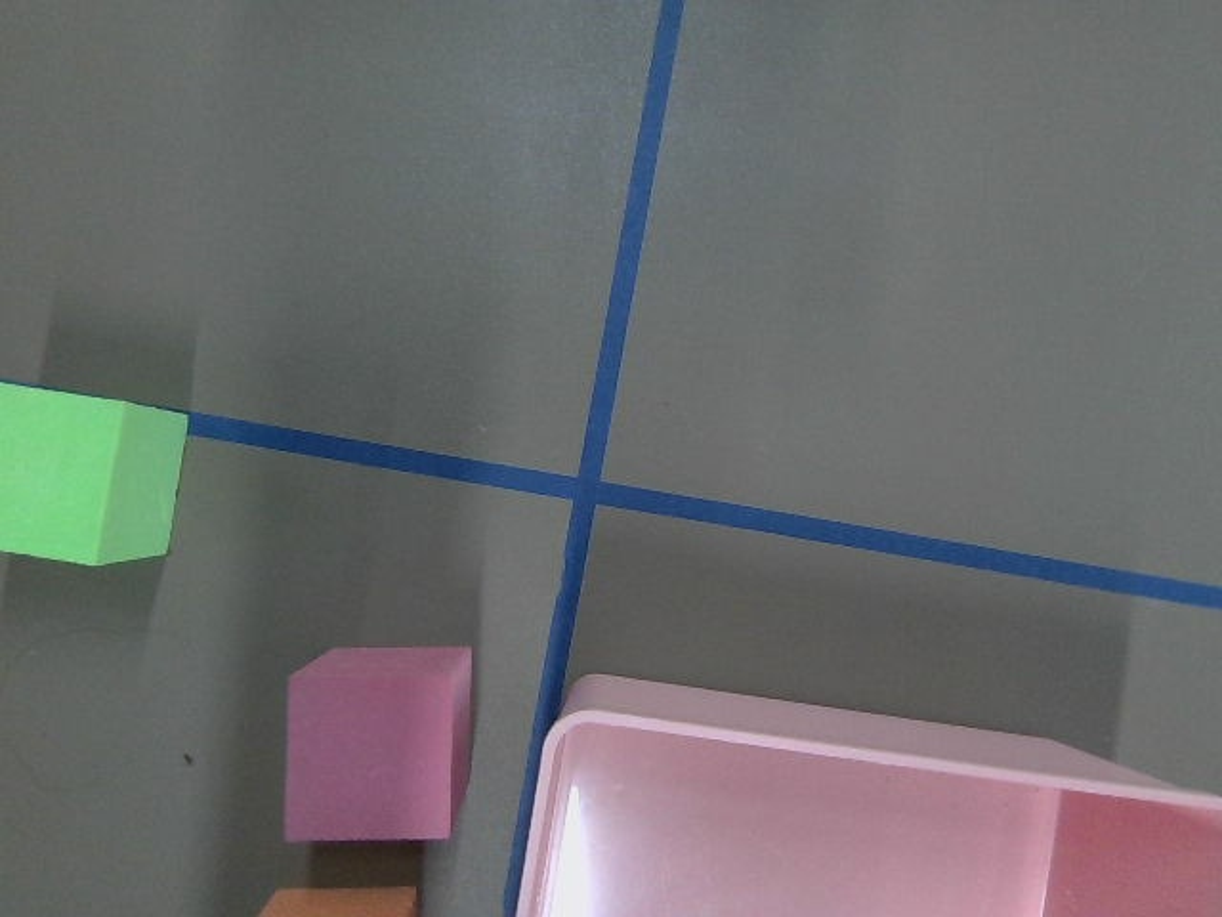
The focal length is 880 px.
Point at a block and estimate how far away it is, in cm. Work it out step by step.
Position in the image: (90, 467)
Edges: (70, 560), (95, 397)
Size in the image = sqrt((95 - 70)**2 + (560 - 397)**2) = 165 px
Real size ~ 5.9 cm
Distance from the camera = focal length * real size / size in the image = 880 * 5.9 / 165 = 31.5 cm
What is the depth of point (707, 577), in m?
0.39
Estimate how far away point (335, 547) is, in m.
0.38
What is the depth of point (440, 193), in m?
0.39
